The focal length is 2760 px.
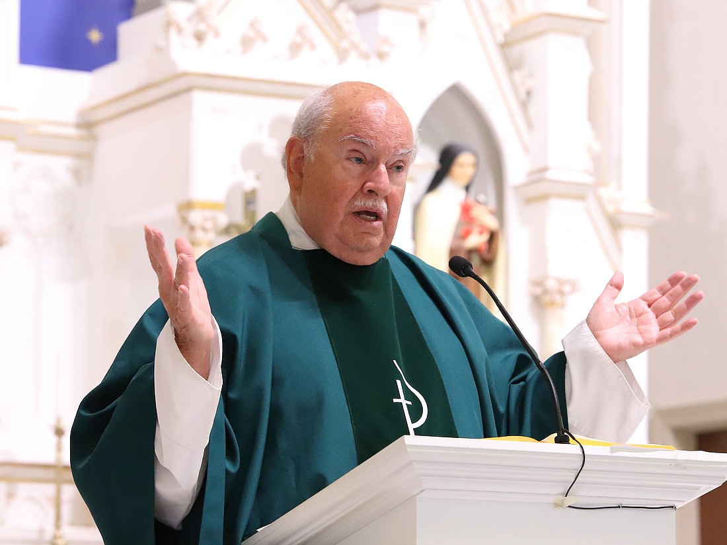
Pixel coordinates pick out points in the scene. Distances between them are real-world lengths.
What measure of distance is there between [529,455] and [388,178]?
86.5 inches

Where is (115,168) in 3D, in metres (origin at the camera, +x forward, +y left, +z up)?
(16.75, 1.50, 0.63)

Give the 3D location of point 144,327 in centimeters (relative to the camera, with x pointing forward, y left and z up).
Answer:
(653, 52, -13)

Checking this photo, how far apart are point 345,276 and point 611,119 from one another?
1451cm

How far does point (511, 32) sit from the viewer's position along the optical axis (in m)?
20.0

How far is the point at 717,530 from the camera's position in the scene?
2342 cm

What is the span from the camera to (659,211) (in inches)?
931

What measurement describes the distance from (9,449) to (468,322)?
7897mm

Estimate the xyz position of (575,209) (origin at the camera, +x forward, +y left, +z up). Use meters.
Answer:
(19.81, -1.52, 0.46)

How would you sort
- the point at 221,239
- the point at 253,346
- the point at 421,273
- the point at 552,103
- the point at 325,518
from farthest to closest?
1. the point at 552,103
2. the point at 221,239
3. the point at 421,273
4. the point at 253,346
5. the point at 325,518

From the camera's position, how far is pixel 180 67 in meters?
15.5

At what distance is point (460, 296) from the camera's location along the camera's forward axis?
26.9ft

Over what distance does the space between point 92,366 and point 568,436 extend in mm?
11355

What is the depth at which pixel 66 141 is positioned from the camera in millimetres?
16953

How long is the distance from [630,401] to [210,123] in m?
8.78

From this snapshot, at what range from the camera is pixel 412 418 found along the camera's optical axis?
719cm

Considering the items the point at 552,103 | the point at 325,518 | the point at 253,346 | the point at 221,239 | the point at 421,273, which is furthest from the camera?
the point at 552,103

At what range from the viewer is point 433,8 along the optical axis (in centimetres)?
1870

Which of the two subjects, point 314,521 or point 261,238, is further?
point 261,238

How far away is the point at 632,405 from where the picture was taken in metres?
7.12

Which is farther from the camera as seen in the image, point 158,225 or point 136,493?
point 158,225

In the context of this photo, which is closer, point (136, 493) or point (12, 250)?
point (136, 493)

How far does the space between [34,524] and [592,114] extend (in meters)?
8.20
